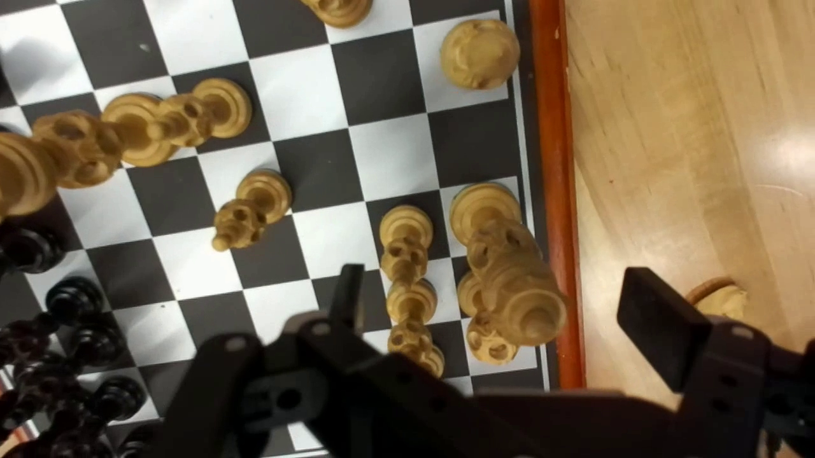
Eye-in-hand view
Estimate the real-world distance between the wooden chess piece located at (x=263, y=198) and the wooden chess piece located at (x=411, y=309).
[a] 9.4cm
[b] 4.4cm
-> [a] 9.4cm
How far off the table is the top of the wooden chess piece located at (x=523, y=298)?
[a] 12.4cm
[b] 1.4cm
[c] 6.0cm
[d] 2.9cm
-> [a] 12.4cm
